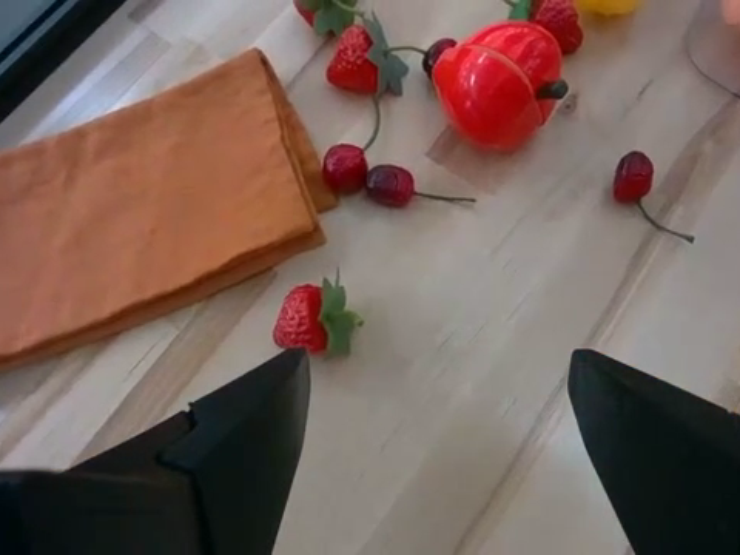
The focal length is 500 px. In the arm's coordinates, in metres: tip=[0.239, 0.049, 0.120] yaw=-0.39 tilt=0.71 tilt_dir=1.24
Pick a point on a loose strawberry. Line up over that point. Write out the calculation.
Loose strawberry: at (309, 318)
Spot straight below the gripper: (433, 422)
Offset right in the image ≈ -0.053 m
Offset up in the image ≈ 0.041 m
Image right, in the arm's axes = (cos(yaw), sin(yaw)) = (cos(-0.39), sin(-0.39)) = (0.925, -0.380)
Image up, in the arm's axes = (-sin(yaw), cos(yaw)) = (0.380, 0.925)
Move = offset right × image right + offset up × image up = -0.053 × (0.925, -0.380) + 0.041 × (0.380, 0.925) = (-0.033, 0.058) m
New position = tip + move = (0.239, 0.049) + (-0.033, 0.058) = (0.206, 0.107) m
Distance to move = √((-0.033)² + 0.058²) = 0.067 m
Lined up to begin with (within 0.02 m)? 0.067 ≥ 0.02, so no
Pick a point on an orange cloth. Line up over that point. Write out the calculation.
Orange cloth: at (82, 216)
Spot straight below the gripper: (433, 422)
Offset right in the image ≈ -0.184 m
Offset up in the image ≈ 0.105 m
Image right, in the arm's axes = (cos(yaw), sin(yaw)) = (cos(-0.39), sin(-0.39)) = (0.925, -0.380)
Image up, in the arm's axes = (-sin(yaw), cos(yaw)) = (0.380, 0.925)
Move = offset right × image right + offset up × image up = -0.184 × (0.925, -0.380) + 0.105 × (0.380, 0.925) = (-0.130, 0.167) m
New position = tip + move = (0.239, 0.049) + (-0.130, 0.167) = (0.109, 0.216) m
Distance to move = √((-0.130)² + 0.167²) = 0.212 m
Lined up to begin with (within 0.02 m)? 0.212 ≥ 0.02, so no
